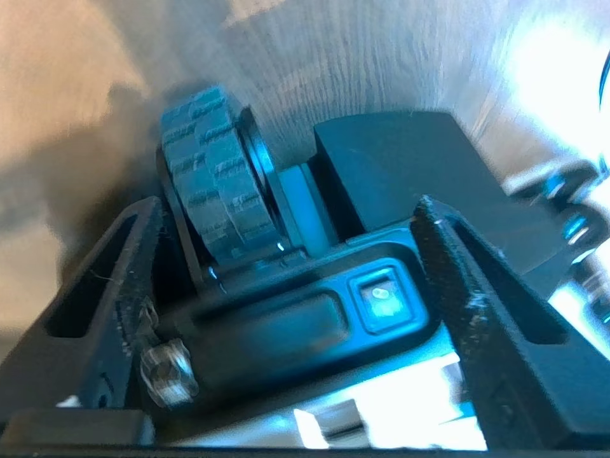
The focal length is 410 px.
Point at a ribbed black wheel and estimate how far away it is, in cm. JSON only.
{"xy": [206, 156], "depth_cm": 25.6}
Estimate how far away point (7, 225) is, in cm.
43.7
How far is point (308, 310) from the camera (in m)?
0.234
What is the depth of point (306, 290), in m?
0.238
